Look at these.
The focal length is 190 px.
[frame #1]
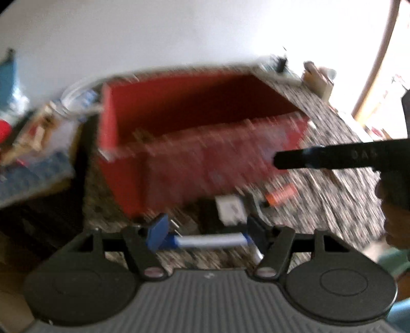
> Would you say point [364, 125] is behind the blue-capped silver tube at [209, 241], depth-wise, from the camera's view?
Yes.
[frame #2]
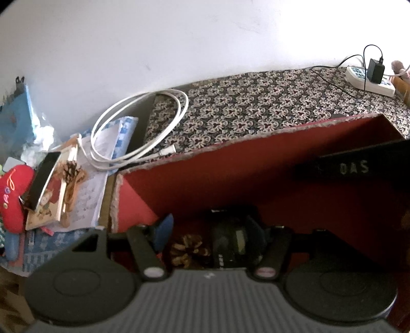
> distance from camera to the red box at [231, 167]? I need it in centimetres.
Approximately 17.1 cm.
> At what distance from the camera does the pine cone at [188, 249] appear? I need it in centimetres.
Approximately 18.9 cm.
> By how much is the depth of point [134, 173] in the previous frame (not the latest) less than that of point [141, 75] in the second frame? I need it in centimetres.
25.7 cm.
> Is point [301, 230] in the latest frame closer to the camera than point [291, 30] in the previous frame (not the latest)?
Yes.
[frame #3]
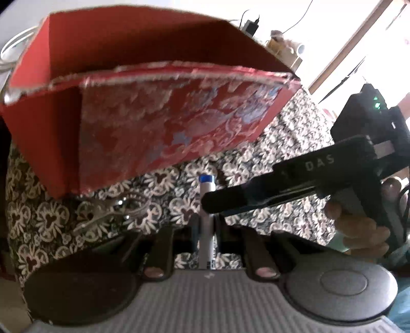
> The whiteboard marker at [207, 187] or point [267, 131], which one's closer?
The whiteboard marker at [207, 187].
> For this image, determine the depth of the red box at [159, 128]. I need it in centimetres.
Approximately 14.6 cm.
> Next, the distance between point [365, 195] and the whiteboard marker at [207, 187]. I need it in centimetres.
Approximately 13.6 cm.
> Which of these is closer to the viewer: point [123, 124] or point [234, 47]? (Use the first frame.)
Point [123, 124].
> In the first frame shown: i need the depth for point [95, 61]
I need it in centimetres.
Approximately 51.9 cm.
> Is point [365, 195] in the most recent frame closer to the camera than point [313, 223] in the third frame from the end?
Yes.
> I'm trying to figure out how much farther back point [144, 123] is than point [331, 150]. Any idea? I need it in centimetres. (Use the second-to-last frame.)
Approximately 26.4 cm.
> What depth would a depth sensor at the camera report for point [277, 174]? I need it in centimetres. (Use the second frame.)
Approximately 19.6 cm.
